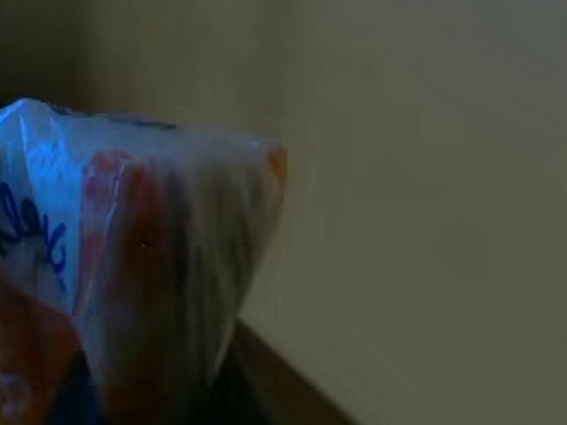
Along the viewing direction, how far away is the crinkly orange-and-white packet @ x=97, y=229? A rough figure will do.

About 3 inches.

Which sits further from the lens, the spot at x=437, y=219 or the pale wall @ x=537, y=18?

The spot at x=437, y=219.

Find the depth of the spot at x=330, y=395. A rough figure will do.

About 12 inches.

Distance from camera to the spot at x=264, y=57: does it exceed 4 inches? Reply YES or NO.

YES.

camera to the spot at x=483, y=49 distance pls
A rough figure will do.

About 7 inches.

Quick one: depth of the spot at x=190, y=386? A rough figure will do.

About 3 inches.

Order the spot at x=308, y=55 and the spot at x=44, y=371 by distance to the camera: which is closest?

The spot at x=44, y=371.

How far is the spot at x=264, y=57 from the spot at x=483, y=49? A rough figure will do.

About 2 inches.

